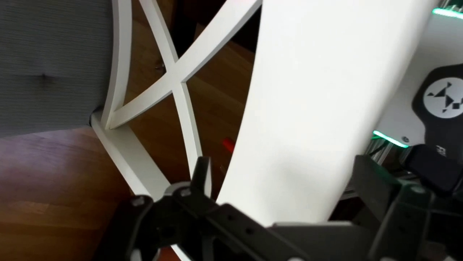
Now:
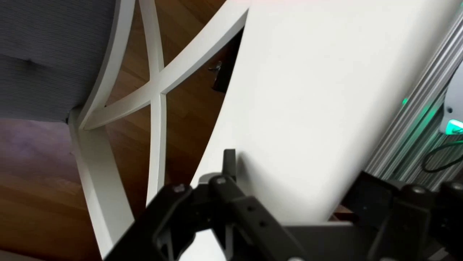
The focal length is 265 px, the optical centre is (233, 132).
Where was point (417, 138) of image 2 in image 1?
hidden
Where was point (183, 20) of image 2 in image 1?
hidden
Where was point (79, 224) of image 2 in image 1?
[55, 239]
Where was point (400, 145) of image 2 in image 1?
hidden
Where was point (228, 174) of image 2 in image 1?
on the gripper
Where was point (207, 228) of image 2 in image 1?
on the gripper
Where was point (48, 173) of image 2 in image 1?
[9, 198]
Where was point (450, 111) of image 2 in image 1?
hidden
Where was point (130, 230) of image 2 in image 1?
on the gripper
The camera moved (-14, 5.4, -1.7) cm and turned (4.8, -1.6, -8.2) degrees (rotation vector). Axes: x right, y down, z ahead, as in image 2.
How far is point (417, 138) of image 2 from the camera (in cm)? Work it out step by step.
In image 1: hidden, so can't triangulate
Depth by eye ≈ 39.7 cm
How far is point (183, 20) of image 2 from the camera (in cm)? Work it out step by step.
In image 1: hidden, so can't triangulate
Depth by eye ≈ 93.0 cm
